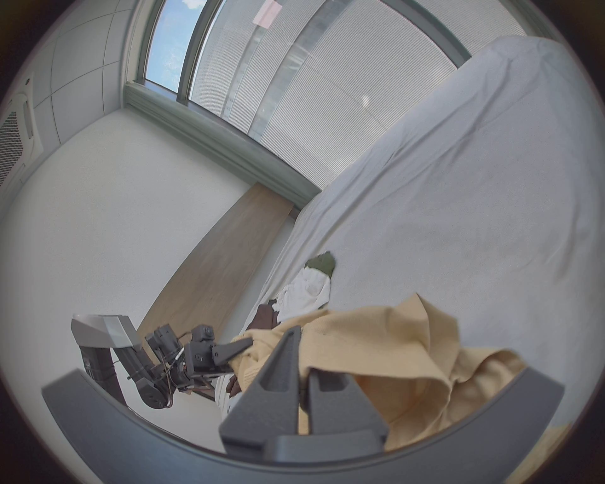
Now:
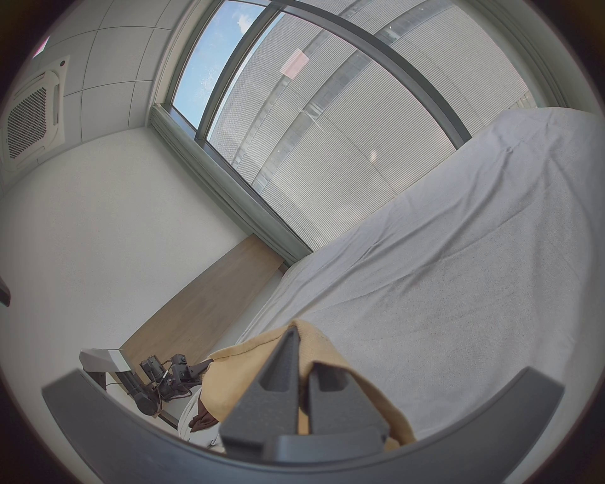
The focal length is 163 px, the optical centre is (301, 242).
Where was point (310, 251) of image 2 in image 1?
[321, 190]
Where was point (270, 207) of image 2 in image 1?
[270, 151]
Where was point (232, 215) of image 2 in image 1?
[231, 167]
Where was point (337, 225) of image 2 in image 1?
[346, 157]
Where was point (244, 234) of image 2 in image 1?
[247, 185]
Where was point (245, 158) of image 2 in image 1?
[237, 105]
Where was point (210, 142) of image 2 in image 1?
[193, 100]
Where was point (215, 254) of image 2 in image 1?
[221, 209]
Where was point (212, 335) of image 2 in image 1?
[235, 289]
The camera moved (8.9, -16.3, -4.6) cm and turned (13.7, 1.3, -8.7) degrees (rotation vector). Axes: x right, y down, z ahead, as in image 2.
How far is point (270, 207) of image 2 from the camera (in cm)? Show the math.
In image 1: (270, 151)
Lens distortion: too large to triangulate
Depth ≈ 146.1 cm
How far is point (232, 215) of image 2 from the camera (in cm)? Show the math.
In image 1: (231, 167)
Lens distortion: too large to triangulate
Depth ≈ 146.6 cm
